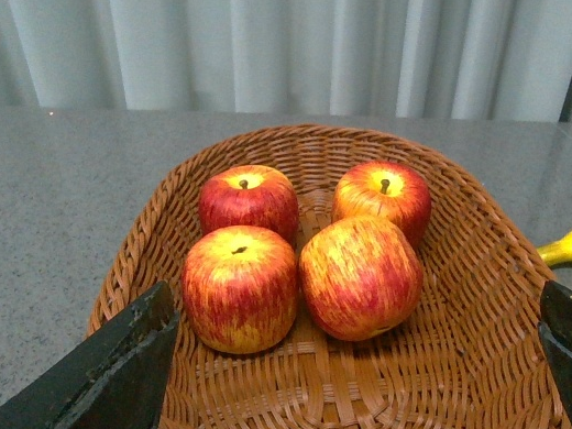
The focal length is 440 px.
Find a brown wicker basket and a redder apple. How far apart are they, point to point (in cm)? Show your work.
Brown wicker basket: pixel (455, 381), depth ≈ 24.1 cm
Redder apple: pixel (240, 276), depth ≈ 22.7 cm
Gap in the image plane ≈ 13.1 cm
Depth gap = 24.1 − 22.7 = 1.4 cm
Total distance = √(gap in the image plane² + depth gap²) = √(13.1² + 1.4²) = 13.2 cm
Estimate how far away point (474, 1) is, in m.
0.577
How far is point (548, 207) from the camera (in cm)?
43.1
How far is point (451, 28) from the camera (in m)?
0.612
